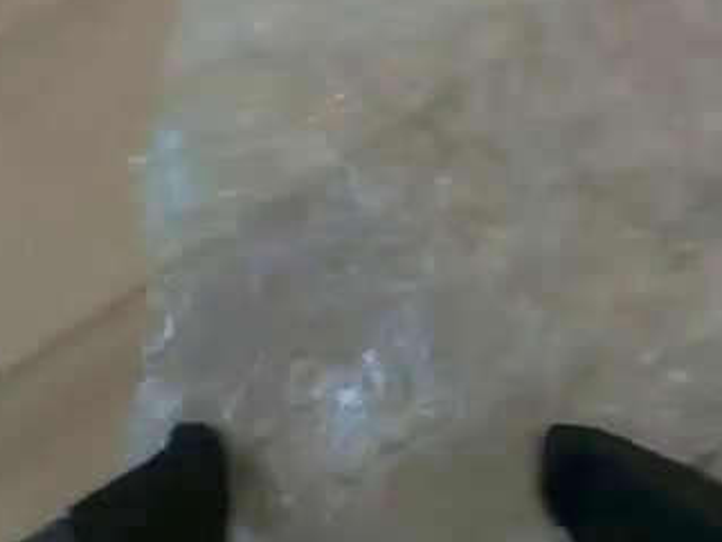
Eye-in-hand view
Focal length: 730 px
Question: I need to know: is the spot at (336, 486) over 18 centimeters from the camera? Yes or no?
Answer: No

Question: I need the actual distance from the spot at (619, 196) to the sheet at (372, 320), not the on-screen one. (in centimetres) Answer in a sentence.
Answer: That's roughly 3.6 centimeters.

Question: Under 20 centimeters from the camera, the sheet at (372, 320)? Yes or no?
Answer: Yes

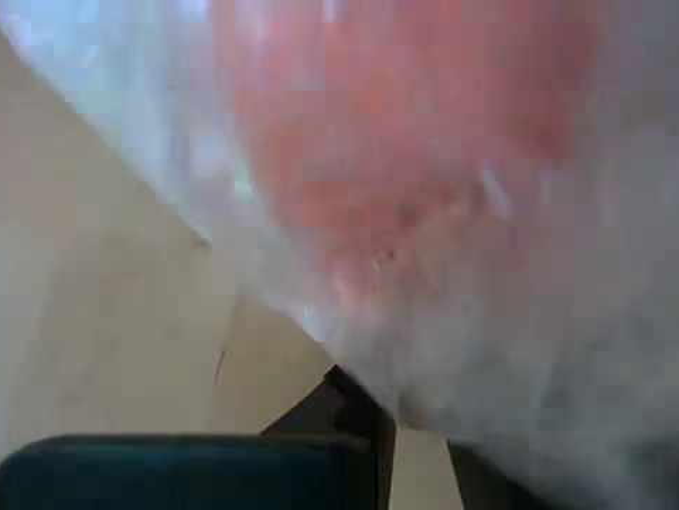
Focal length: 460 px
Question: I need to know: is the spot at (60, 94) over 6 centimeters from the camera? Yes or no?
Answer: Yes

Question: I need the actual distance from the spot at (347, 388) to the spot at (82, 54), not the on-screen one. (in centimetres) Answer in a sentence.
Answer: That's roughly 12.6 centimeters.

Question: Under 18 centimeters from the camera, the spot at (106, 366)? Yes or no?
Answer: Yes

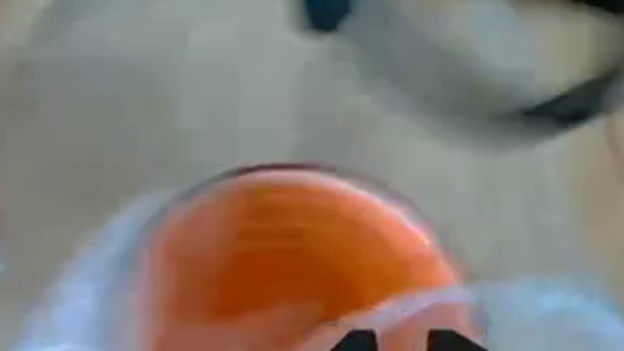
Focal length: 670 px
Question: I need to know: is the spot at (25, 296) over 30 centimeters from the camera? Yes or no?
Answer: No

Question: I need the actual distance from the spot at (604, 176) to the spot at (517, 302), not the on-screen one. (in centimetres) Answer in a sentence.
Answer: That's roughly 11.3 centimeters.

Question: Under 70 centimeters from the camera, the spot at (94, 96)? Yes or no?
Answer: Yes

